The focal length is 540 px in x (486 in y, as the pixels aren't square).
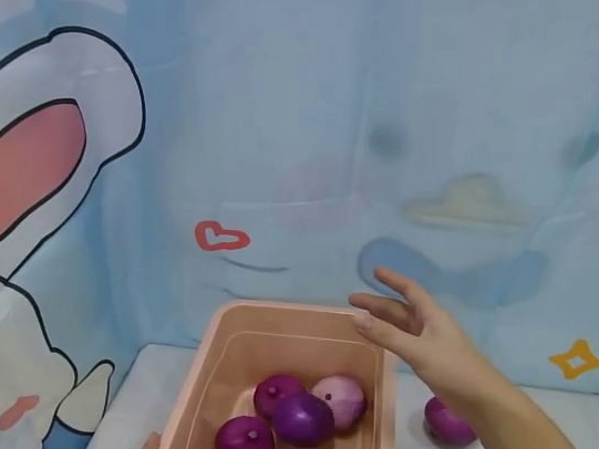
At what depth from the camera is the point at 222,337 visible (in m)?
0.681

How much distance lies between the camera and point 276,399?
71.1 centimetres

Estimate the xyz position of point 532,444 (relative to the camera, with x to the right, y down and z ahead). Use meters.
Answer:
(0.174, 0.183, 0.407)

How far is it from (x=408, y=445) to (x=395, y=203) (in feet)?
1.217

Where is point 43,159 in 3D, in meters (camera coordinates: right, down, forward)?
(-0.254, -0.072, 0.528)

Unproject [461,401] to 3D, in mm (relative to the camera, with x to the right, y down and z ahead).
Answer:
(130, 159, 437)

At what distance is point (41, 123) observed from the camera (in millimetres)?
527

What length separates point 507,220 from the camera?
606 mm

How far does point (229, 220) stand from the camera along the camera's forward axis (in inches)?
26.18

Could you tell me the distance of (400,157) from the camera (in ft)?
1.900

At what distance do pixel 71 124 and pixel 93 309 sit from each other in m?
0.271

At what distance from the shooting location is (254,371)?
30.42 inches

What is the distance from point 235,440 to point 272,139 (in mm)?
402

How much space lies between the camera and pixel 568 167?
562 millimetres

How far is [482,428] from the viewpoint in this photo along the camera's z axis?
1.410 ft
